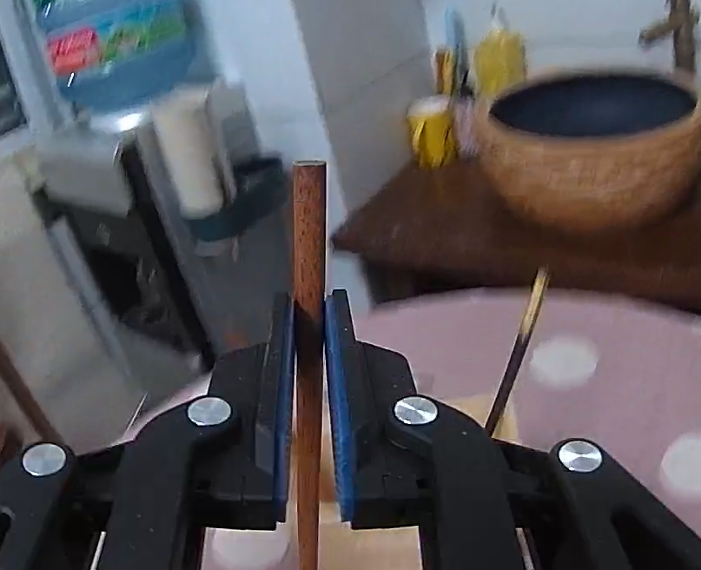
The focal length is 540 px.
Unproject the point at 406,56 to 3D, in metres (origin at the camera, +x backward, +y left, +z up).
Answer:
(-0.977, -0.117, 0.444)

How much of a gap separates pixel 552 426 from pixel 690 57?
26.30 inches

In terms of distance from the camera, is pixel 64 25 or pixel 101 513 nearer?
pixel 101 513

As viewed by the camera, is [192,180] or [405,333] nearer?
[405,333]

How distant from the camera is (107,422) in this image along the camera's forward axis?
1131 mm

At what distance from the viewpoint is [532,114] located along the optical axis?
2.755ft

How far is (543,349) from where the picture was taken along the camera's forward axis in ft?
1.785

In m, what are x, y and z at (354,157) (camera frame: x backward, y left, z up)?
(-0.897, -0.008, 0.217)

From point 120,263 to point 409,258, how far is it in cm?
57.0

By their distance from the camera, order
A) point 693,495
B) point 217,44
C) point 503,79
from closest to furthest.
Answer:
point 693,495, point 217,44, point 503,79

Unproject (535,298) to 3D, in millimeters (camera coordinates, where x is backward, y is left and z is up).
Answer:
(-292, -105, -11)

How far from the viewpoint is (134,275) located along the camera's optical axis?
3.302 ft

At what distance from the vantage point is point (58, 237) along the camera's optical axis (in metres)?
0.959

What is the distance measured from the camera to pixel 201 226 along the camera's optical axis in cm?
77.8

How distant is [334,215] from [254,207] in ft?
0.542

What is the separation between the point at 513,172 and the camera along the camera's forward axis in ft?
2.203

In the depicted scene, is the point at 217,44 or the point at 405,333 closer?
the point at 405,333

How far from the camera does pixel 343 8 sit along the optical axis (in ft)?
2.646

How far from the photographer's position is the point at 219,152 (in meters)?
0.731

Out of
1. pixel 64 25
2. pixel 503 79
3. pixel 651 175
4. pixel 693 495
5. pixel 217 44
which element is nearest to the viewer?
pixel 693 495

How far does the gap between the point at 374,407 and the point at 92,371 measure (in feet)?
3.795

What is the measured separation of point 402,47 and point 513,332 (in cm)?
64.3

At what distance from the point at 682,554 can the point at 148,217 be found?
0.803 m
